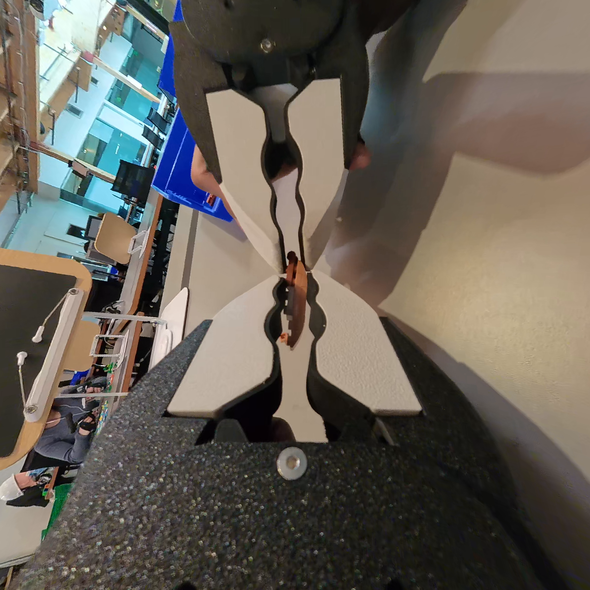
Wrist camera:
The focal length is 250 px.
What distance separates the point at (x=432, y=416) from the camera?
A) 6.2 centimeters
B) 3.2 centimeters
A) 6.2 centimeters
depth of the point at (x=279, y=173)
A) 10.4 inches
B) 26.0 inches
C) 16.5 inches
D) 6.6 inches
D) 6.6 inches
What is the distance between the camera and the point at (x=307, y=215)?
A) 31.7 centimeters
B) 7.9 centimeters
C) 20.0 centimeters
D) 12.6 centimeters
D) 12.6 centimeters
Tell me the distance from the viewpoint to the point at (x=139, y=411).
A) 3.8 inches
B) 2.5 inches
B) 2.5 inches
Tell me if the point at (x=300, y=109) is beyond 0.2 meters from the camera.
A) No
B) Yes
A) No
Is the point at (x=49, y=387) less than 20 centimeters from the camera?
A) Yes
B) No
B) No
